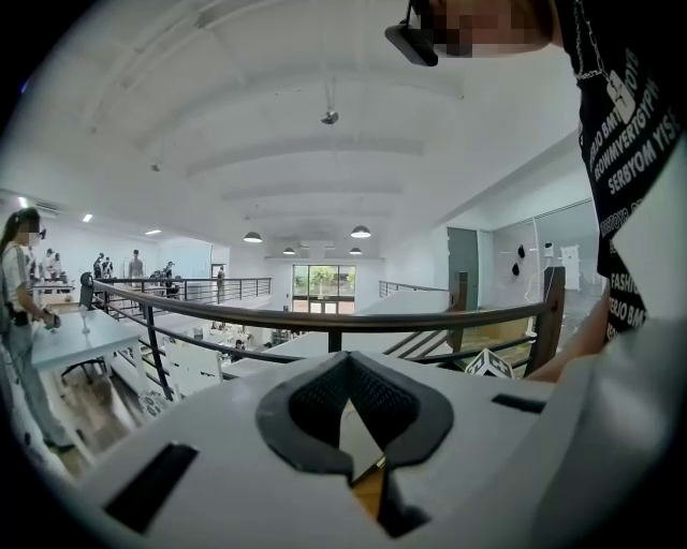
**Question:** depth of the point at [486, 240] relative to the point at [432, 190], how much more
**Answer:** 0.61 m more distance.

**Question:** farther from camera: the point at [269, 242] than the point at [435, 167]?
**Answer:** Yep.

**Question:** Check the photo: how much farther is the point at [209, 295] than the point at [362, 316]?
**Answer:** The point at [209, 295] is farther by 4.31 m.

